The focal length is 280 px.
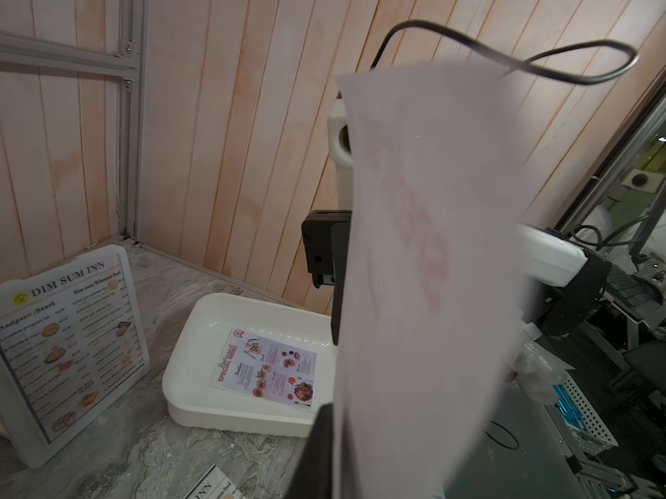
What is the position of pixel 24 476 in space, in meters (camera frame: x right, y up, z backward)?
(-0.361, -0.249, -0.335)

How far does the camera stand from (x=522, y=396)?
779 millimetres

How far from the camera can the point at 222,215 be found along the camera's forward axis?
738 mm

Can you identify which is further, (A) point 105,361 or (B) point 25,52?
(B) point 25,52

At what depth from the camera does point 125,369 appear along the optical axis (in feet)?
1.427

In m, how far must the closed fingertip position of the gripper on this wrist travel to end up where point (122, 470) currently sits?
0.449

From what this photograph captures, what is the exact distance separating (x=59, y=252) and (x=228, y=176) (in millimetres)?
372

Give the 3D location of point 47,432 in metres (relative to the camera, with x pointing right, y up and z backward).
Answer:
(-0.332, -0.200, -0.333)

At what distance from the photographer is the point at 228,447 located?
1.422 ft

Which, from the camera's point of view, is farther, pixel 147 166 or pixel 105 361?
pixel 147 166

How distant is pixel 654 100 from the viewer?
1.726 feet

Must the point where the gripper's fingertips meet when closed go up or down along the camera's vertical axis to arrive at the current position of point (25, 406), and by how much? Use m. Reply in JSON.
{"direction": "down", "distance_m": 0.105}

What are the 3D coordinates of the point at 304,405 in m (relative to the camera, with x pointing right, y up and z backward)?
(-0.054, -0.279, -0.531)

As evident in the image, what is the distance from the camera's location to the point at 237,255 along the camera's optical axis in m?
0.778

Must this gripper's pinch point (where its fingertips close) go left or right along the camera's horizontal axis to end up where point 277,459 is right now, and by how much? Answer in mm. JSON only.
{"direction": "left", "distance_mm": 92}

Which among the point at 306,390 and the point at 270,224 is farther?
the point at 270,224

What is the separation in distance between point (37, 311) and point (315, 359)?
452 millimetres

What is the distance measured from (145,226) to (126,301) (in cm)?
42.0

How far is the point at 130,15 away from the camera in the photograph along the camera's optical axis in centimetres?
56.8

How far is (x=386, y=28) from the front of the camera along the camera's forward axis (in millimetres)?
562

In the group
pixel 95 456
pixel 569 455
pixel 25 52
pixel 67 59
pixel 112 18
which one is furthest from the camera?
pixel 569 455

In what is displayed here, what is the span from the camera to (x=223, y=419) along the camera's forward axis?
0.412 metres

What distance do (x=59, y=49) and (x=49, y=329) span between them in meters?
0.422

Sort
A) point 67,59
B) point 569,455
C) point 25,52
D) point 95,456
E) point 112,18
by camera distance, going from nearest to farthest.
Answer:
point 95,456 < point 25,52 < point 67,59 < point 112,18 < point 569,455

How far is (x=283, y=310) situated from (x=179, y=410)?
26.5 centimetres

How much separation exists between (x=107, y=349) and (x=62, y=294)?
10.5 centimetres

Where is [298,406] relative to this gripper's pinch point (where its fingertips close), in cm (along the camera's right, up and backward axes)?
(-6.8, -22.5, -43.0)
